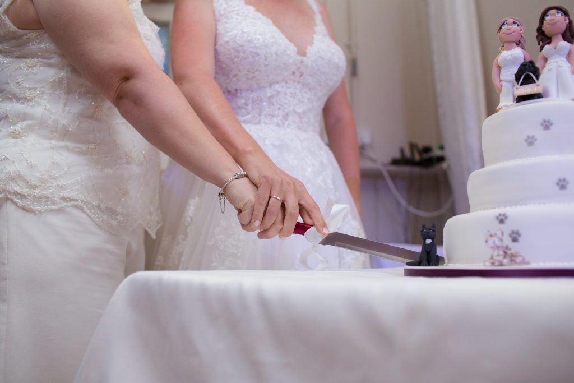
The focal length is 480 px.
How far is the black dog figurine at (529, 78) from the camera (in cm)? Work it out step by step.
Opposite edges: (528, 60), (528, 100)
Physical span ≈ 5.9 cm
Span in the image = 100 − 60 = 40 px
Distance = focal length × physical span ÷ span in the image = 480 × 5.9 ÷ 40 = 70.8 cm
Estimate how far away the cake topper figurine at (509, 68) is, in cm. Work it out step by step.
Opposite edges: (512, 17), (499, 110)
Physical span ≈ 14.8 cm
Span in the image = √((512 − 499)² + (110 − 17)²) = 94 px
Distance = focal length × physical span ÷ span in the image = 480 × 14.8 ÷ 94 = 75.6 cm
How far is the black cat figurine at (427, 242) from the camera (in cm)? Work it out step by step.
Opposite edges: (423, 224), (423, 266)
Physical span ≈ 6.3 cm
Span in the image = 266 − 224 = 42 px
Distance = focal length × physical span ÷ span in the image = 480 × 6.3 ÷ 42 = 72.0 cm
